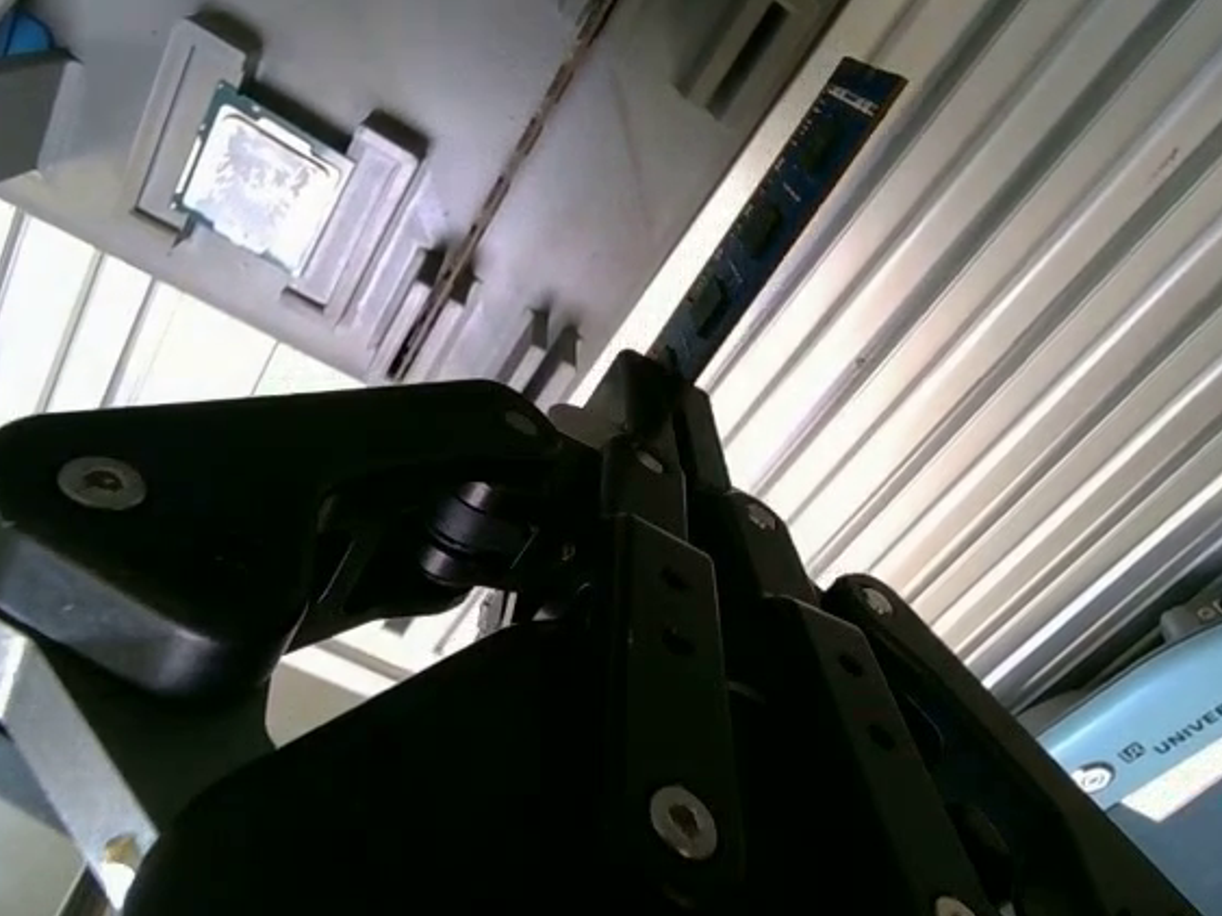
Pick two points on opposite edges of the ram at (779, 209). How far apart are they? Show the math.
Physical span ≈ 5.8 cm
Opposite edges: (674, 364), (874, 70)
Span in pixels = √((874 - 674)² + (364 - 70)²) = 356 px
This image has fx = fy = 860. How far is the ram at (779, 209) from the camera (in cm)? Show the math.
Distance from the camera = focal length × physical span / span in pixels = 860 × 5.8 / 356 = 14.0 cm
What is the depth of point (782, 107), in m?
0.24
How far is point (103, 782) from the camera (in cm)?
6.4
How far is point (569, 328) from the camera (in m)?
0.26
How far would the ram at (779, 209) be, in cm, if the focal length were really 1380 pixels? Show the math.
Distance from the camera = focal length × physical span / span in pixels = 1380 × 5.8 / 356 = 22.5 cm
